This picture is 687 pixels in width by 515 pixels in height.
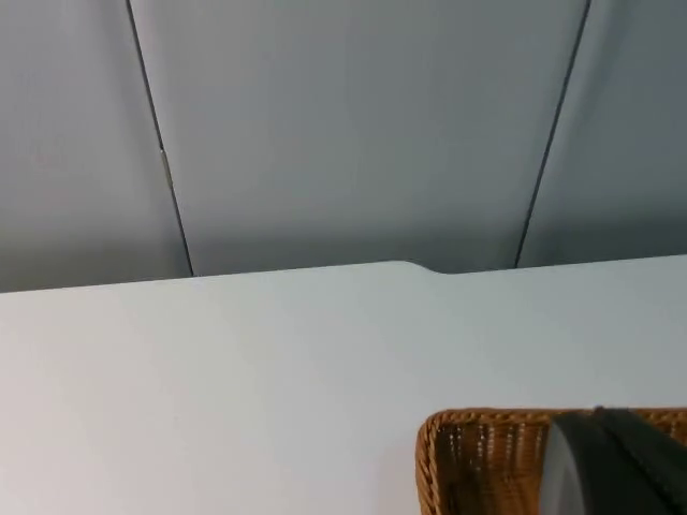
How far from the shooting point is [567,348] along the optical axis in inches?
26.09

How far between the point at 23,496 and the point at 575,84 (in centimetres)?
64.7

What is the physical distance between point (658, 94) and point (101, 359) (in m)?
0.637

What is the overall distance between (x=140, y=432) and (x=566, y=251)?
56.0cm

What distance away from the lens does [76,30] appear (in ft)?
1.966

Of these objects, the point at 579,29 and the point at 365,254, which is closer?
the point at 579,29

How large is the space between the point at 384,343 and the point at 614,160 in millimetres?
348

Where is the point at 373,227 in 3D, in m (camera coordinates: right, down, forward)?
(0.031, -0.050, 0.799)

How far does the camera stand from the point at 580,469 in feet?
0.322

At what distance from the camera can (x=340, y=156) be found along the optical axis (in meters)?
0.724

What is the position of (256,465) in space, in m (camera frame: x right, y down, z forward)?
(-0.079, 0.168, 0.568)

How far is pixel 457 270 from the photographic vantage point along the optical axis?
86.7cm

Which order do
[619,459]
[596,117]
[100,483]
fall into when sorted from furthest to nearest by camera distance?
1. [596,117]
2. [100,483]
3. [619,459]

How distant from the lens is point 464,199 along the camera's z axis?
30.78 inches

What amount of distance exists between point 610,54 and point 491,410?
15.58 inches

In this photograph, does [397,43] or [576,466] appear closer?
[576,466]

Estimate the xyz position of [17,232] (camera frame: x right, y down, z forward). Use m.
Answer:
(-0.373, -0.042, 0.752)

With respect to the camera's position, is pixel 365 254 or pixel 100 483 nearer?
pixel 100 483

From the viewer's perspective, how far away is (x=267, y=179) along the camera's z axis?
735 millimetres

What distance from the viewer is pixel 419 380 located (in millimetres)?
632

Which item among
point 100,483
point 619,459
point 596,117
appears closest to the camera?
point 619,459

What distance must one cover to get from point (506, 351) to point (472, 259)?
216 mm

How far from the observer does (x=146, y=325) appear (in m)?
0.683
